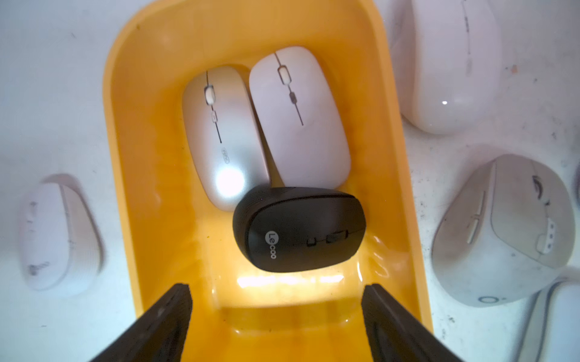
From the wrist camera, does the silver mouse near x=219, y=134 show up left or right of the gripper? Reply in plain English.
Confirmed: left.
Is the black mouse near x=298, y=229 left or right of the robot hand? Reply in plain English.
Right for the black mouse near x=298, y=229.
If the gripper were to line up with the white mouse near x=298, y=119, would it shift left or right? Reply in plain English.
Right, judging by the image.
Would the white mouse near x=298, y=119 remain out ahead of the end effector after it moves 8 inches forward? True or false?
false
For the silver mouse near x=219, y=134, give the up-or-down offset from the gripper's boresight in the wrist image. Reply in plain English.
Move 1.9 inches up.
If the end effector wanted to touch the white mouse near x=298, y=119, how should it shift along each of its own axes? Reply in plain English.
Move the gripper 0.4 inches right, 2.3 inches up and 3.8 inches forward.
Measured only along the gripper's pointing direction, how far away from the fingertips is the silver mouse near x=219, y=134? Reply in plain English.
3.6 inches or so.
